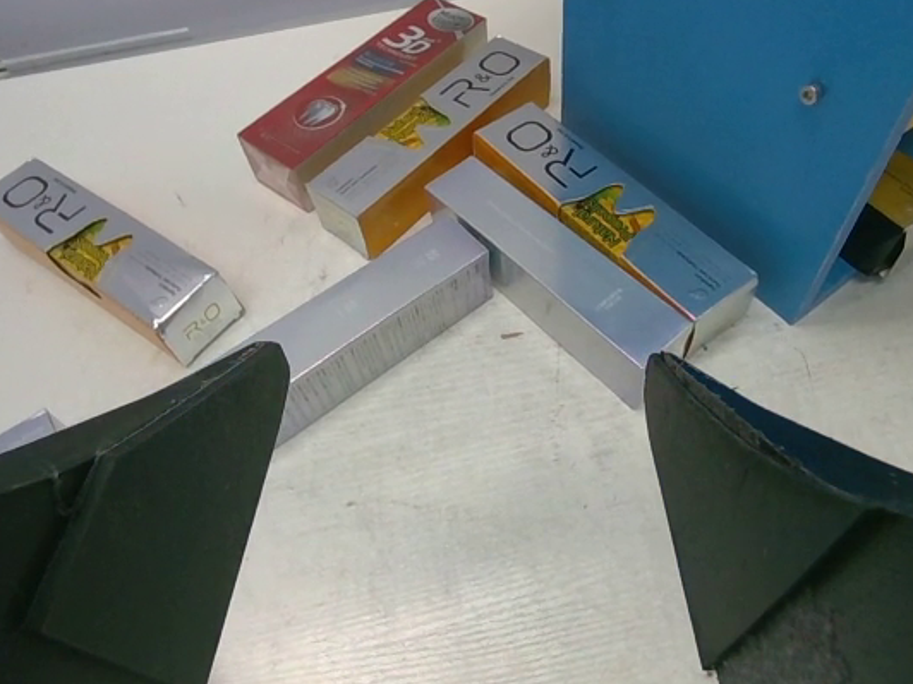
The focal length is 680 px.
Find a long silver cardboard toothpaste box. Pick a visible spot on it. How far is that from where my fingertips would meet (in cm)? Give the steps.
Where the fingertips would meet: at (462, 364), depth ≈ 14.9 cm
Long silver cardboard toothpaste box: at (601, 314), depth ≈ 33.3 cm
Forward = object depth - fingertip depth = 33.3 - 14.9 = 18.4 cm
Right of the fingertips ≈ 6.2 cm
Down from the fingertips ≈ -0.4 cm
Distance = √(forward² + right² + down²) = √(18.4² + 6.2² + (-0.4)²) = 19.4 cm
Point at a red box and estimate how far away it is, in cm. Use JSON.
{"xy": [342, 107], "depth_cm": 45.0}
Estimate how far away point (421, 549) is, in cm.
31.3
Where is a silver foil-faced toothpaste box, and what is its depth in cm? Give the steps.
Position in the image: (124, 266)
Edges: (83, 292), (133, 220)
Span in pixels = √((133 - 83)² + (292 - 220)²) = 88 px
True span ≈ 5.0 cm
Depth = focal length · true span / span in pixels = 680 · 5.0 / 88 = 38.6 cm
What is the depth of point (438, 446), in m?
0.343
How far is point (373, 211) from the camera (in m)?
0.398
